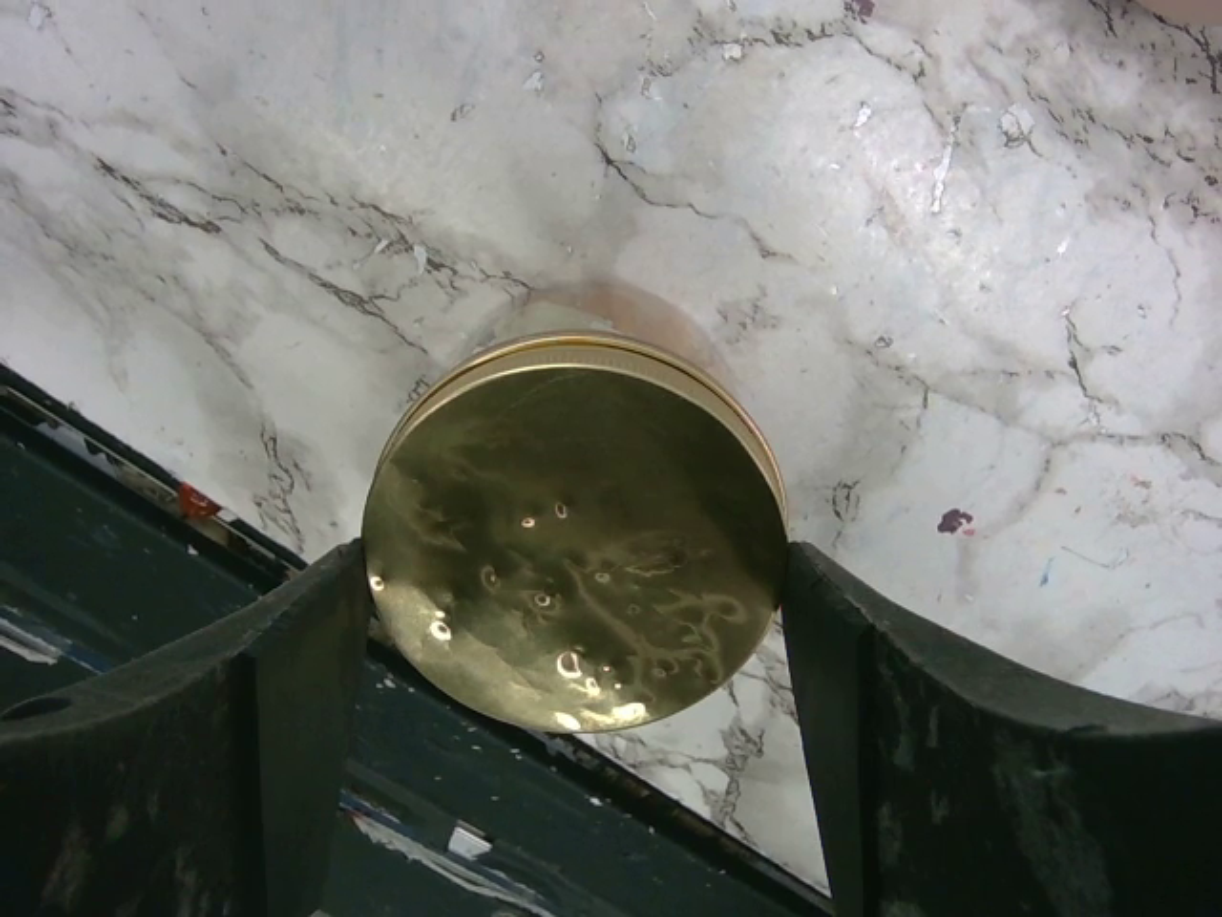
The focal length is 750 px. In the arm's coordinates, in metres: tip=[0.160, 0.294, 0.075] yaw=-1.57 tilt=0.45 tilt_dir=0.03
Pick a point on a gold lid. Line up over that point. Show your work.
Gold lid: at (575, 533)
Where the gripper would land: (587, 561)
Error right in the picture ~ -0.002 m
Error up in the picture ~ 0.010 m
Picture right, in the arm's axes = (cos(yaw), sin(yaw)) = (cos(-1.57), sin(-1.57)) = (0.001, -1.000)
Picture up, in the arm's axes = (-sin(yaw), cos(yaw)) = (1.000, 0.001)
Move = error right * picture right + error up * picture up = -0.002 * (0.001, -1.000) + 0.010 * (1.000, 0.001) = (0.010, 0.002) m
New position = tip + move = (0.160, 0.294) + (0.010, 0.002) = (0.170, 0.296) m
Length of the move = sqrt(0.010**2 + 0.002**2) = 0.010 m
Already lined up (within 0.02 m)? 0.010 < 0.02, so yes
